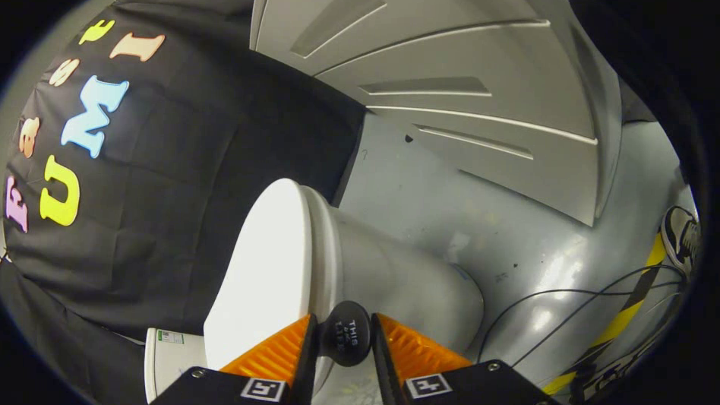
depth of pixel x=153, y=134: 669mm.
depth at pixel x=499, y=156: 288mm.
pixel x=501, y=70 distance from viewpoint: 115mm.
